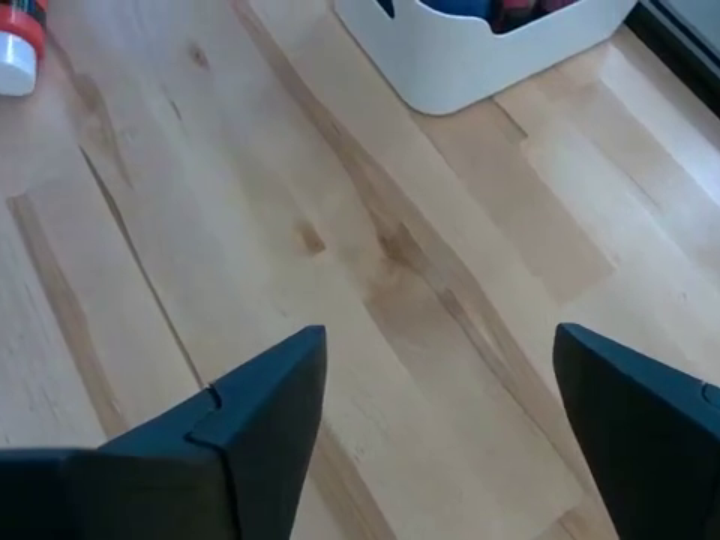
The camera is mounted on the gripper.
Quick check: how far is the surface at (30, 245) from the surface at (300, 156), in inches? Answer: 5.8 in
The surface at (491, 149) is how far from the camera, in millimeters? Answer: 292 mm
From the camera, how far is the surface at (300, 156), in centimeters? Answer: 28.8 cm
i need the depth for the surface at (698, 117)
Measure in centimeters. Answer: 30.4 cm
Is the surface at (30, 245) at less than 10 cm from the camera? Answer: Nope
